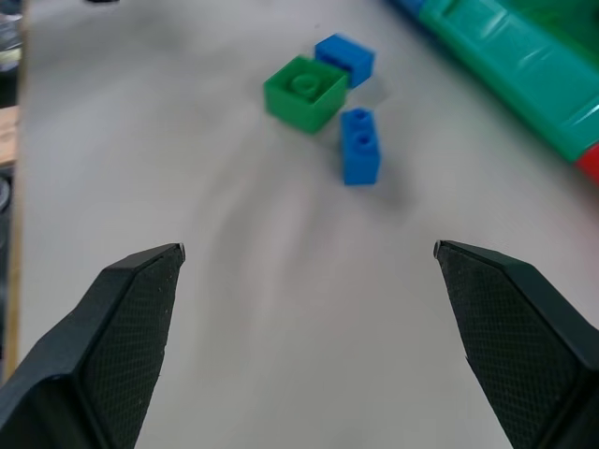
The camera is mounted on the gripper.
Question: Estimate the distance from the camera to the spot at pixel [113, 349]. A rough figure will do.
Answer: The spot at pixel [113, 349] sits about 0.06 meters away.

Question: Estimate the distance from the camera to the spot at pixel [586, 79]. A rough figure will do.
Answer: The spot at pixel [586, 79] sits about 0.14 meters away.

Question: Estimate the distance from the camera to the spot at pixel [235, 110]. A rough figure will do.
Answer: The spot at pixel [235, 110] sits about 0.21 meters away.

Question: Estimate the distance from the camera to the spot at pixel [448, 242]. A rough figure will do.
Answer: The spot at pixel [448, 242] sits about 0.10 meters away.

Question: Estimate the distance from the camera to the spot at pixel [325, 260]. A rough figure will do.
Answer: The spot at pixel [325, 260] sits about 0.16 meters away.

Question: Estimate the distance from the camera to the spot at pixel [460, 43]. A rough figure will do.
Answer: The spot at pixel [460, 43] sits about 0.18 meters away.

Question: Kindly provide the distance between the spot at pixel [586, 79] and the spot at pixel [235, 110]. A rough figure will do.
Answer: It's about 0.16 meters.

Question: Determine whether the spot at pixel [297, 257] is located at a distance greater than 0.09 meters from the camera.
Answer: Yes

